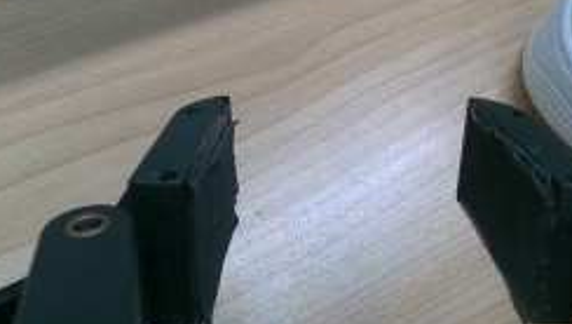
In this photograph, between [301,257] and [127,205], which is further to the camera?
[301,257]

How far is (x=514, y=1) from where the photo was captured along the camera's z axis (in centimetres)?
22.6

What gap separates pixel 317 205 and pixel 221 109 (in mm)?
69

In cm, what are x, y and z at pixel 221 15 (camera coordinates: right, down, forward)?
(-2.5, -5.7, 19.7)

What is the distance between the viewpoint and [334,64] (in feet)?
0.63

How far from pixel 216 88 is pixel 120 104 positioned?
3.3 centimetres

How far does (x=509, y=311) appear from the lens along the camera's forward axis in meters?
0.15

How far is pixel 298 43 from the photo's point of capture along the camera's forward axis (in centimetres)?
19.5

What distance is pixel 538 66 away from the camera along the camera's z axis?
0.18 metres

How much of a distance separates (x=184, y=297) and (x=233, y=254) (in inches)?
2.72

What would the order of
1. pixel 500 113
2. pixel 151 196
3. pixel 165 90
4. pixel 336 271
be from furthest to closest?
pixel 165 90, pixel 336 271, pixel 500 113, pixel 151 196

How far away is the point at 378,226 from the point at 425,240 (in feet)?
0.05

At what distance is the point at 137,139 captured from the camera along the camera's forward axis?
0.17 meters

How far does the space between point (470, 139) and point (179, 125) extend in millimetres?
61

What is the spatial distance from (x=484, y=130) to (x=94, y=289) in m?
0.07

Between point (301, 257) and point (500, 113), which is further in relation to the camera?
point (301, 257)

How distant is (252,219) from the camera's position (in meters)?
0.16

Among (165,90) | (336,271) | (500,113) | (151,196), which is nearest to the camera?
(151,196)

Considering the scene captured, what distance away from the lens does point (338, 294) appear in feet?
0.49

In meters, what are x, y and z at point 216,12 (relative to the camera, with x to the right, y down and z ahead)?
(-0.027, -0.058, 0.197)

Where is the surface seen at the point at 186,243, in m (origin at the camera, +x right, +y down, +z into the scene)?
(-0.015, 0.012, 0.079)

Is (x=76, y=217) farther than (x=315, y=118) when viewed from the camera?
No

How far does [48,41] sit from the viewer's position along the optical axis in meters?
0.18
